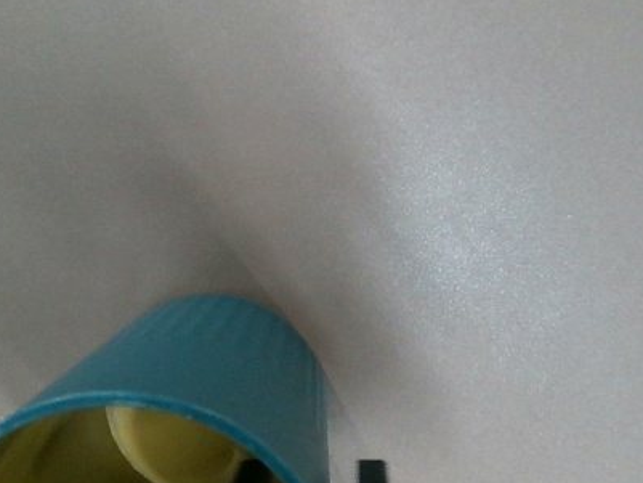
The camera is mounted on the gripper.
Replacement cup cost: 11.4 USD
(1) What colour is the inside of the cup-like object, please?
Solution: Yellow
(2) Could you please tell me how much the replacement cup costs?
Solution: 11.4 USD
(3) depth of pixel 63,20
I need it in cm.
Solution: Maybe 19.3 cm.
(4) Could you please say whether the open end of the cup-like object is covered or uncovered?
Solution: Uncovered
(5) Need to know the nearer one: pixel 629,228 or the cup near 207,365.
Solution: That's the cup near 207,365.
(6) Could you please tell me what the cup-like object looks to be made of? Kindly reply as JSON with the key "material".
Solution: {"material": "plastic"}
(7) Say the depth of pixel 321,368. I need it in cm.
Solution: It's about 20.3 cm away.
